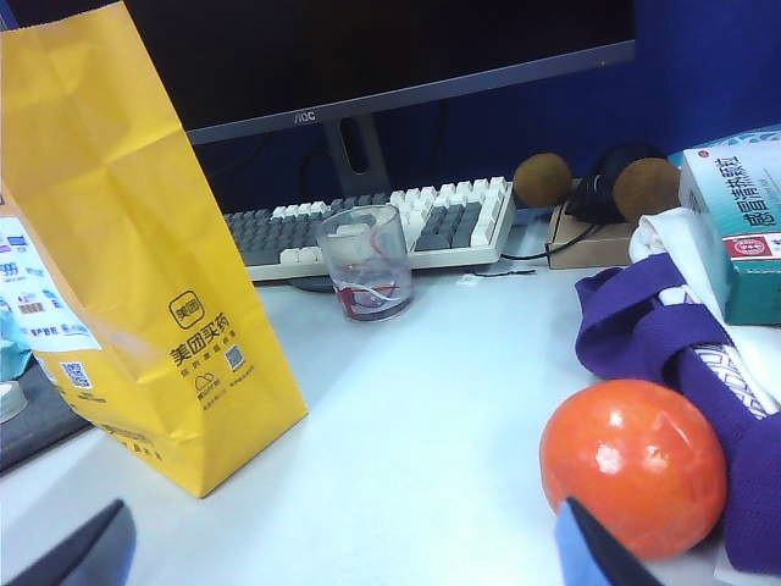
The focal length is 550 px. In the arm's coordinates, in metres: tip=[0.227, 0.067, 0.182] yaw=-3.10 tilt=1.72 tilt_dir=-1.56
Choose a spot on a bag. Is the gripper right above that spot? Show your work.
Bag: at (137, 308)
Spot straight below the gripper: below the image
Offset right in the image ≈ -0.153 m
Offset up in the image ≈ 0.211 m
Image right, in the arm's axes = (cos(yaw), sin(yaw)) = (cos(-3.10), sin(-3.10)) = (-0.999, -0.042)
Image up, in the arm's axes = (-sin(yaw), cos(yaw)) = (0.042, -0.999)
Move = offset right × image right + offset up × image up = -0.153 × (-0.999, -0.042) + 0.211 × (0.042, -0.999) = (0.162, -0.204) m
Target = tip + move = (0.227, 0.067) + (0.162, -0.204) = (0.389, -0.137) m
Distance to move = √(0.162² + (-0.204)²) = 0.260 m
Lined up (within 0.02 m)? 0.260 ≥ 0.02, so no
